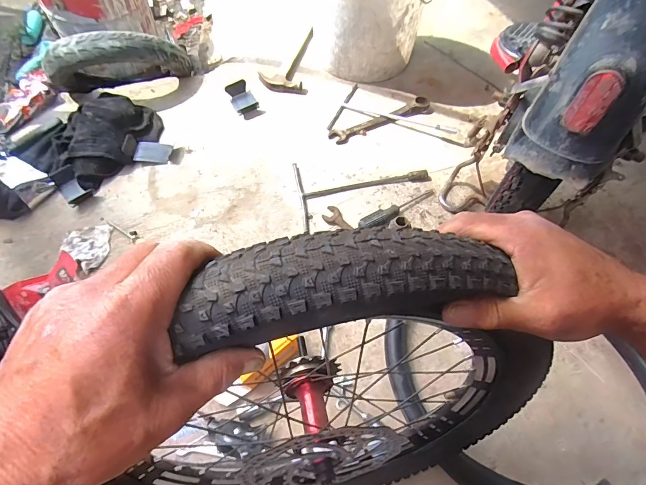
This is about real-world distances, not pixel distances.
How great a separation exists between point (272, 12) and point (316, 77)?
1.420 ft

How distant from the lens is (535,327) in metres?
0.235

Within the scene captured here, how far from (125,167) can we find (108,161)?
1.51 inches

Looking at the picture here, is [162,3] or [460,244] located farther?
[162,3]

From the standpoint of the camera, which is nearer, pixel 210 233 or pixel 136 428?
pixel 136 428

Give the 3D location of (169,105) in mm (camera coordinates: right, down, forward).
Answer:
(-426, -379, 1024)

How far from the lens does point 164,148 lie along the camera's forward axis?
36.35 inches

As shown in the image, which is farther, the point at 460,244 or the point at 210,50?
the point at 210,50

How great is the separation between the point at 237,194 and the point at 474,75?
30.35 inches

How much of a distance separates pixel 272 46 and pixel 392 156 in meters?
0.577

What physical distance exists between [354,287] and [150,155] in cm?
86.9

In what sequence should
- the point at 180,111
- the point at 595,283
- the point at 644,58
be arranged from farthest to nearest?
1. the point at 180,111
2. the point at 644,58
3. the point at 595,283

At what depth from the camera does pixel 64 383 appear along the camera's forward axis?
0.506ft

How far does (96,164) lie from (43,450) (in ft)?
2.884

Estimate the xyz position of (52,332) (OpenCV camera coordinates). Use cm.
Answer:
(-12.0, 4.0, 16.4)

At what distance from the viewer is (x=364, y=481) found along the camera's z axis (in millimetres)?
491

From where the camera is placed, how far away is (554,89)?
1.393 ft

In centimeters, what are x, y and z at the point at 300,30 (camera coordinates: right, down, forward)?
(-6.8, -64.9, 113.0)

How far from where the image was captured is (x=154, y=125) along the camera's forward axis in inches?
37.61

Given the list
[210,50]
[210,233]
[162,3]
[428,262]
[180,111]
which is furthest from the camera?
[162,3]

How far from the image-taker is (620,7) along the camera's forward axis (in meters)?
0.397

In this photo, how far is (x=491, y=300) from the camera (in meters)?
0.244

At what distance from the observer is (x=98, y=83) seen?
1.206 m
